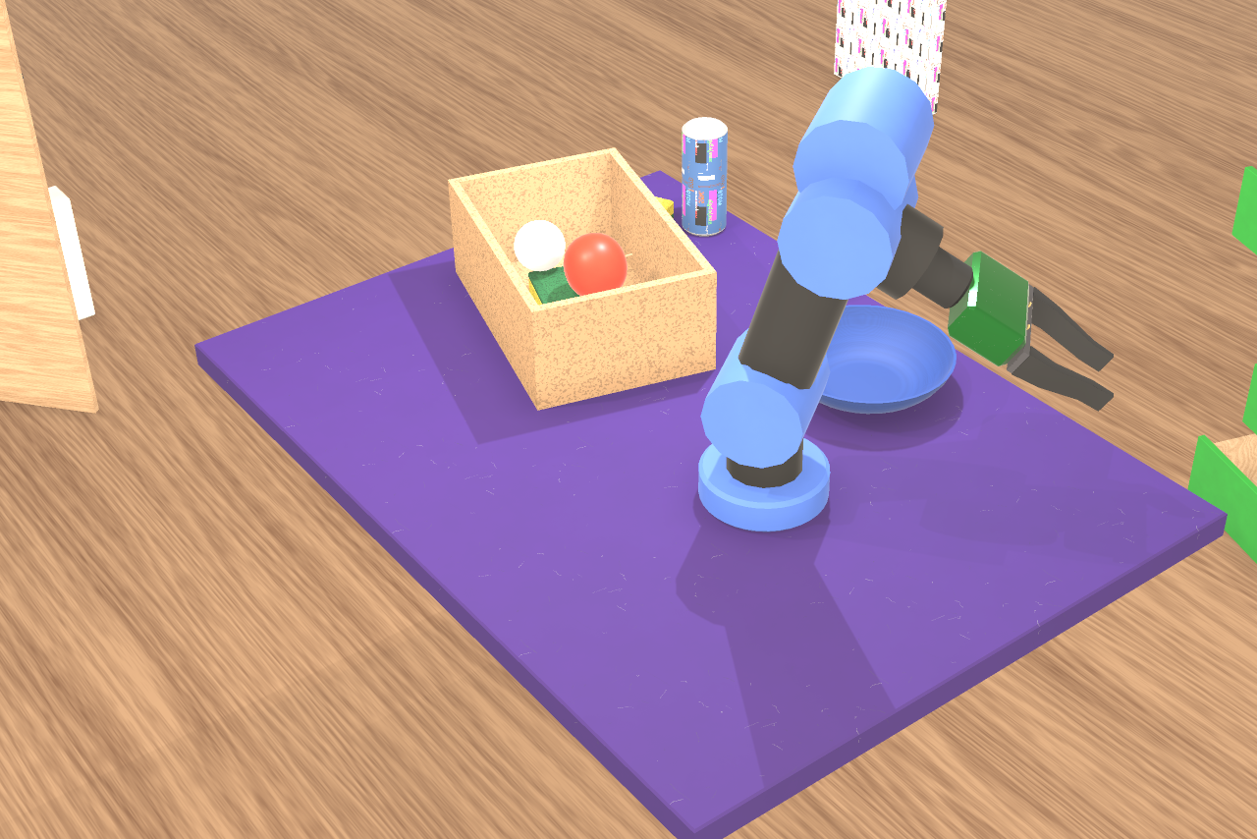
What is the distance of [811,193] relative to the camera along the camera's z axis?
148.2 centimetres

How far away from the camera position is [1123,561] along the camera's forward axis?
1.677 m

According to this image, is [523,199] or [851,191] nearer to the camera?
[851,191]

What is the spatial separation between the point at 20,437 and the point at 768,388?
6.953ft

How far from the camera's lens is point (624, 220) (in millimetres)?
2099

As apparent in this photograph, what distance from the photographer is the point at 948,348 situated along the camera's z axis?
1.899 meters

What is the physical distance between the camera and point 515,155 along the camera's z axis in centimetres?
421.4

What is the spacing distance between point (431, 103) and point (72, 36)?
1.077 meters

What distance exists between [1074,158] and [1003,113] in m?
0.265

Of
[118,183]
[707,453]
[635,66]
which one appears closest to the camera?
[707,453]

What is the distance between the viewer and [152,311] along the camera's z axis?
3693 millimetres

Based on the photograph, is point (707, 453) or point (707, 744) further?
point (707, 453)

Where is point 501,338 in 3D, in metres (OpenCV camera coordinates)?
(-0.137, -0.088, 1.973)

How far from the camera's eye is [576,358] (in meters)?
1.871

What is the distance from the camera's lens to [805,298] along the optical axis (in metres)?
1.584

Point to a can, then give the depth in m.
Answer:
[704,176], 2.122 m

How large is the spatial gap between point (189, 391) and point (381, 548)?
63.1 cm

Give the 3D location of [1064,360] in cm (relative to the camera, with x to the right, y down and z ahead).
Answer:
(83.2, -11.4, 349.0)
